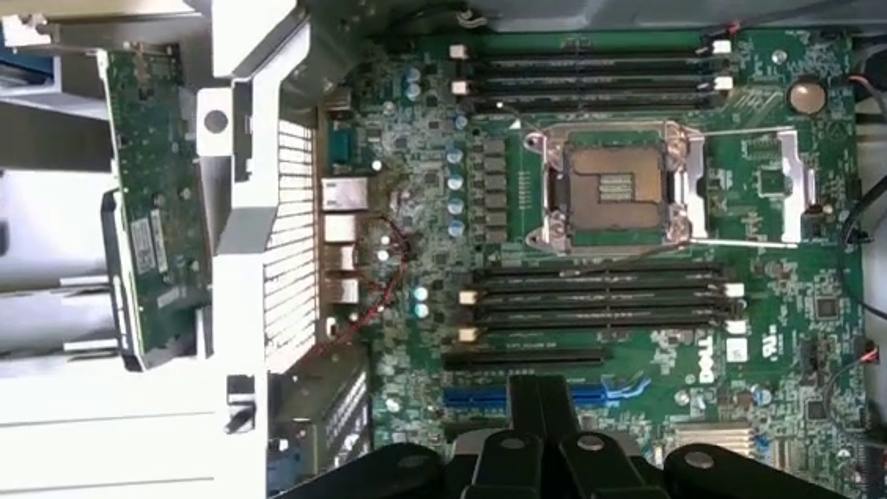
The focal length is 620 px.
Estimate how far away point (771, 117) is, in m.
0.360
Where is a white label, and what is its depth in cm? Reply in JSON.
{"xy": [139, 227], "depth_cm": 29.8}
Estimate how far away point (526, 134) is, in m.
0.360
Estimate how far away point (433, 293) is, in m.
0.357
